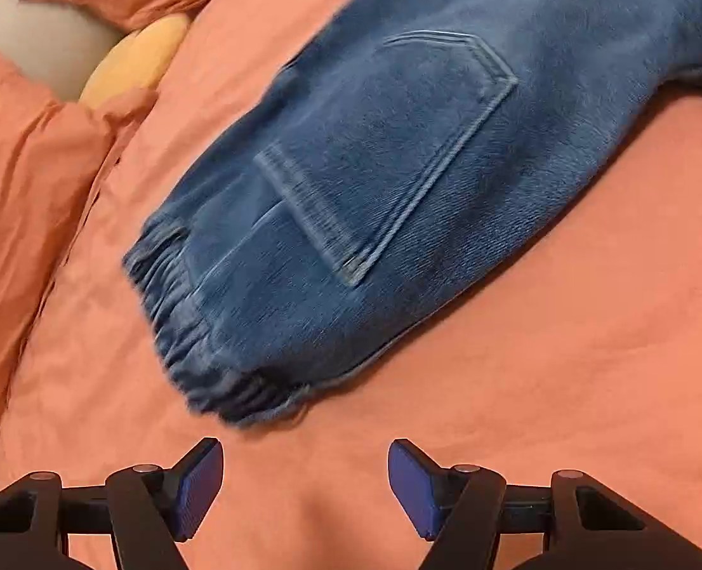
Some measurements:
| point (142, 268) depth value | 10.6 inches. |
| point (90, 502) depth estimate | 3.1 inches. |
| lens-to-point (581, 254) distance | 7.1 inches. |
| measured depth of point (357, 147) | 7.9 inches. |
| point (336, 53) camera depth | 12.6 inches. |
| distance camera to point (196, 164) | 12.0 inches. |
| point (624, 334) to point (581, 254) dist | 1.5 inches. |
